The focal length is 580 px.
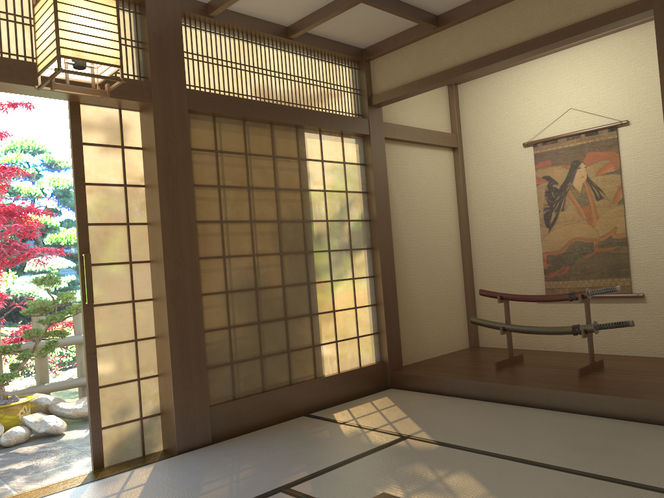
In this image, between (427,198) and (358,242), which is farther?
(427,198)

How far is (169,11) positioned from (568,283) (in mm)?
4028

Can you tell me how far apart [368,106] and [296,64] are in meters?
0.78

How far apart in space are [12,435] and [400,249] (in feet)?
11.6

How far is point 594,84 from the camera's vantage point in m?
5.05

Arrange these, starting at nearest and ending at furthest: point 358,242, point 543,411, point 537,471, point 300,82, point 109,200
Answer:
1. point 537,471
2. point 109,200
3. point 543,411
4. point 300,82
5. point 358,242

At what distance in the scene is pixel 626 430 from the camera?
133 inches

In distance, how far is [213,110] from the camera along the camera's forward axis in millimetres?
3980

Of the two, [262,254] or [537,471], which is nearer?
[537,471]

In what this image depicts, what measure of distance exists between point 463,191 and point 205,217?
3.05m

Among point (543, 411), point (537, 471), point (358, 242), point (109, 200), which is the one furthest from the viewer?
point (358, 242)

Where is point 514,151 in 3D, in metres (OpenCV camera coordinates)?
(1.79, -0.96, 5.63)

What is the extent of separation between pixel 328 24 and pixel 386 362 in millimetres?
2857

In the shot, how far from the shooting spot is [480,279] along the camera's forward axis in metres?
5.97

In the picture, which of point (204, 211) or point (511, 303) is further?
point (511, 303)

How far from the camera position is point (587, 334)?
14.4ft

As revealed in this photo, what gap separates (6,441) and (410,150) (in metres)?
4.23

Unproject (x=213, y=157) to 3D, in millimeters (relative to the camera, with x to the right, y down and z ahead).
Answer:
(-835, -648, 4060)

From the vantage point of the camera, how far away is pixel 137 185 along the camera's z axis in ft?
12.4

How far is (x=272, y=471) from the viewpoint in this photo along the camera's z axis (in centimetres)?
317

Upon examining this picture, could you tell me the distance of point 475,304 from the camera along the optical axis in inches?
237

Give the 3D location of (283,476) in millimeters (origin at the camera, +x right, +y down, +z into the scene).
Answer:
(-262, 1216, 3076)

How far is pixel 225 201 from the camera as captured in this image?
410 cm
